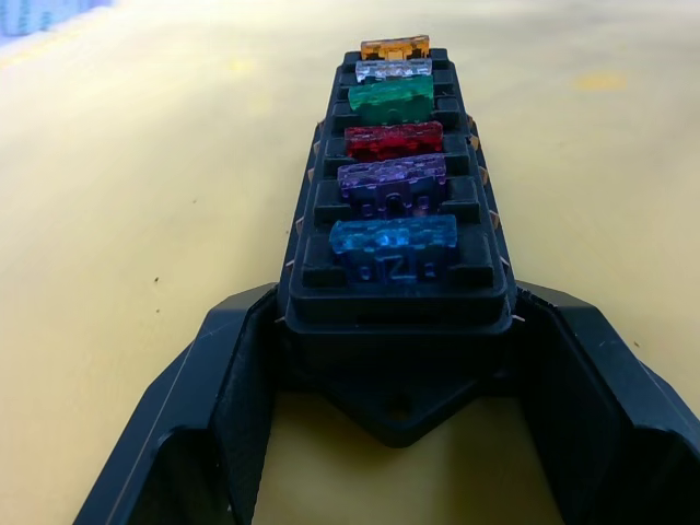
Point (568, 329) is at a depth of 6.9 cm.
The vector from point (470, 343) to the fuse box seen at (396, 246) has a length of 2.0 cm.
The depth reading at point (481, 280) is 7.2 cm.
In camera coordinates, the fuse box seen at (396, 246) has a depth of 7.2 cm.
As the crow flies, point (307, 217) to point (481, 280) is 3.9 cm.
